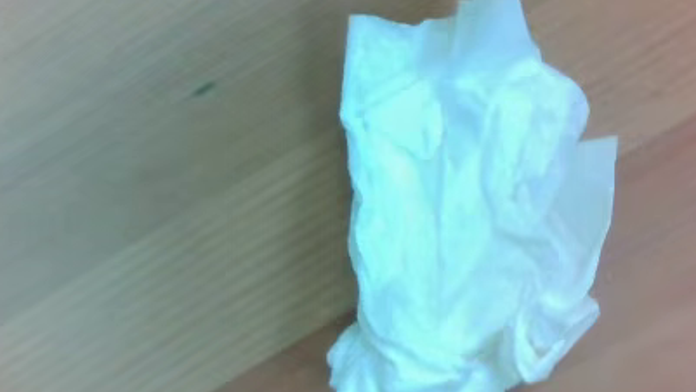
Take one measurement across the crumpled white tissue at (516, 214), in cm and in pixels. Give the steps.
Actual size ≈ 5.6 cm
Edge pixels: (352, 206), (612, 220)
Size in pixels = √((612 - 352)² + (220 - 206)²) = 260 px
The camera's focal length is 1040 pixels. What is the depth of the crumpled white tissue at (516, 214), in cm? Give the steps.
Depth = focal length × actual size / size in pixels = 1040 × 5.6 / 260 = 22.4 cm
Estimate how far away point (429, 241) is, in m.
0.22
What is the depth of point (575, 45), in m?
0.24
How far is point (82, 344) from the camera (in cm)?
24.3
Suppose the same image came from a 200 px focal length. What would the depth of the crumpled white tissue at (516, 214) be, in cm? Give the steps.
Depth = focal length × actual size / size in pixels = 200 × 5.6 / 260 = 4.3 cm
